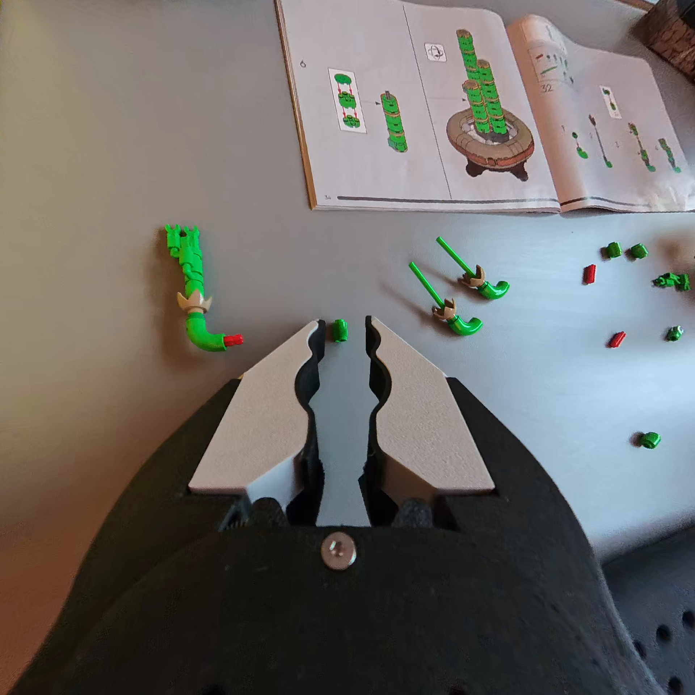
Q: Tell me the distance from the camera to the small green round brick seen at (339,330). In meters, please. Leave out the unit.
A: 0.154
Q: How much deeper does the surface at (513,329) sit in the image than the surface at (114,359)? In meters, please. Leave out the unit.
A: 0.064
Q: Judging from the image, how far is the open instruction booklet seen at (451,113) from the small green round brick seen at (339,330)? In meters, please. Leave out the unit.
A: 0.192
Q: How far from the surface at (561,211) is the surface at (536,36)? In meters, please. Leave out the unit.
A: 0.155
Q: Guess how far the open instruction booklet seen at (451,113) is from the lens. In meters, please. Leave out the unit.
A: 0.214
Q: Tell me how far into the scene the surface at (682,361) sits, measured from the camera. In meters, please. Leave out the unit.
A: 0.232
